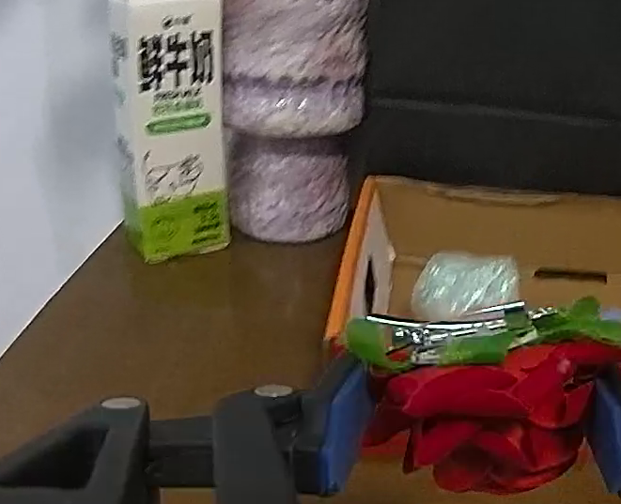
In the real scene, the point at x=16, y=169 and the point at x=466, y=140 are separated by 50.6cm, point to point.
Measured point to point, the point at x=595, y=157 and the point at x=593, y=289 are 10.4cm apart.
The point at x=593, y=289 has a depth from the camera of 51.1cm.
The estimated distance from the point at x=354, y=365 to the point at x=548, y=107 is 42.7cm.
